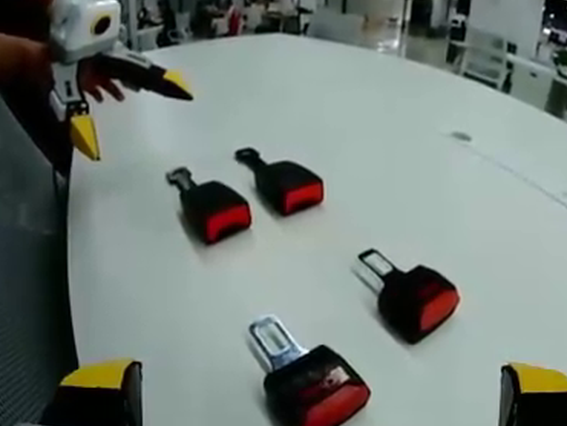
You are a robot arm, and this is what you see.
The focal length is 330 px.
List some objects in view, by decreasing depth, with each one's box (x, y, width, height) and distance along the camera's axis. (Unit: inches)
white chair: [461, 28, 49, 62]; 95.4 in
black red seat belt buckle: [234, 147, 91, 69]; 12.5 in
black red seat belt buckle: [167, 167, 84, 78]; 11.1 in
black red seat belt buckle: [359, 248, 102, 95]; 8.3 in

